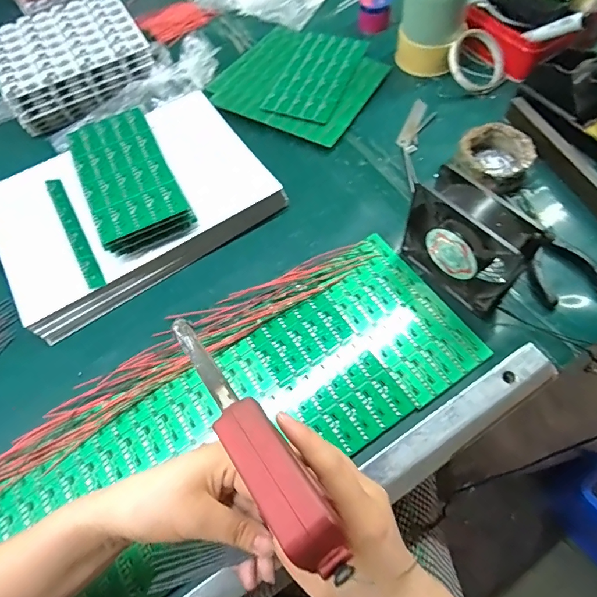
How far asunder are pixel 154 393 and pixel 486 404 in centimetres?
33.1

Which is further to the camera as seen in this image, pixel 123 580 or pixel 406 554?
pixel 123 580

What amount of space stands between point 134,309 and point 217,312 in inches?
4.10

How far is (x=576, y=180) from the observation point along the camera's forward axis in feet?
1.687

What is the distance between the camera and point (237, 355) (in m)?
0.456

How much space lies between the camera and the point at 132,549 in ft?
1.230

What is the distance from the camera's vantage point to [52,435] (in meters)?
0.424

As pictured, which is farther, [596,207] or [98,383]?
[596,207]

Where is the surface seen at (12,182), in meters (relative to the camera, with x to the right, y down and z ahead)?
(-0.375, -0.152, 0.559)

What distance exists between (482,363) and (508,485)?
64.5 centimetres

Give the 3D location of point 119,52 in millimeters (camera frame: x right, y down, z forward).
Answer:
(-256, -353, 611)

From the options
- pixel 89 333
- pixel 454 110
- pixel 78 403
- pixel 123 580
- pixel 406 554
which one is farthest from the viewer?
pixel 454 110

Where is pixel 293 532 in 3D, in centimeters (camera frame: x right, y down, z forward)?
(-0.2, 10.6, 19.4)

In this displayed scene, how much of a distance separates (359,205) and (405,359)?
0.212 m

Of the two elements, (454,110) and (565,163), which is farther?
(454,110)

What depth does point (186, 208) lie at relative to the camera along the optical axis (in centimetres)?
47.1

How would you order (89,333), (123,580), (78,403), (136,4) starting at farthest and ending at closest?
(136,4) > (89,333) > (78,403) > (123,580)

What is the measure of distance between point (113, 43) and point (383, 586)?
729 mm

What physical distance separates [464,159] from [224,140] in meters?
0.341

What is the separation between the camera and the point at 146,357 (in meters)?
0.453

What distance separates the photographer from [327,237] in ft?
1.719

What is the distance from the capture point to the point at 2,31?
0.644 metres

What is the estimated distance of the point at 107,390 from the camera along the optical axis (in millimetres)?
441
